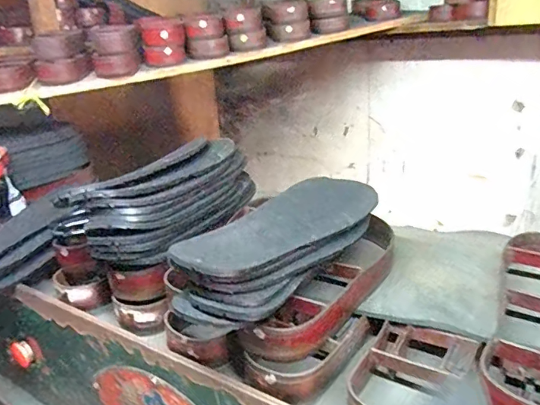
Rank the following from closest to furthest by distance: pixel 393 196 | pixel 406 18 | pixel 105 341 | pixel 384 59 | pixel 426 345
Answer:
pixel 426 345 < pixel 105 341 < pixel 406 18 < pixel 384 59 < pixel 393 196

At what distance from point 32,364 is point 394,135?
1.286m

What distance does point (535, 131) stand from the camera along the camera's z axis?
1321 millimetres

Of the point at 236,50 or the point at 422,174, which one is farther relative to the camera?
the point at 422,174

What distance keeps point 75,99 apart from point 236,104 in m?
0.753

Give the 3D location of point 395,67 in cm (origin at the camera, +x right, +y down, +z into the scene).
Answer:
(40.1, -43.0, 146.4)

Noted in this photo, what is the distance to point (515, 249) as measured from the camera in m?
0.533

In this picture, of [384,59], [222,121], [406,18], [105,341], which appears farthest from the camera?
[222,121]

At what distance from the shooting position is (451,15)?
43.08 inches

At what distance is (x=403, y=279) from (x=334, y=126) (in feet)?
3.923

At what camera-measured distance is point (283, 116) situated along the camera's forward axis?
5.930ft

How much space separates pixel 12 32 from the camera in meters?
1.027

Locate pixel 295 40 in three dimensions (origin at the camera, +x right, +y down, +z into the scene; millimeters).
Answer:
(58, -370, 1050)

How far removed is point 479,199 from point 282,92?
31.56 inches

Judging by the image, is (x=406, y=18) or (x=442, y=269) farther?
(x=406, y=18)

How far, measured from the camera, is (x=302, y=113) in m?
1.755

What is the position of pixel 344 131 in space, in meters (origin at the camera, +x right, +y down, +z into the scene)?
(0.272, -0.258, 1.678)

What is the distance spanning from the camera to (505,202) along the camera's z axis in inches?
56.74

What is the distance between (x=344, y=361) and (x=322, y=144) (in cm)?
132.4

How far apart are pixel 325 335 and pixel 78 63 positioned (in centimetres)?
70.1

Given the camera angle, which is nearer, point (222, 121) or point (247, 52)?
point (247, 52)

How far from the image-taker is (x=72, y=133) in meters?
0.960

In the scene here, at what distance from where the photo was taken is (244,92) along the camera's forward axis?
185.4cm
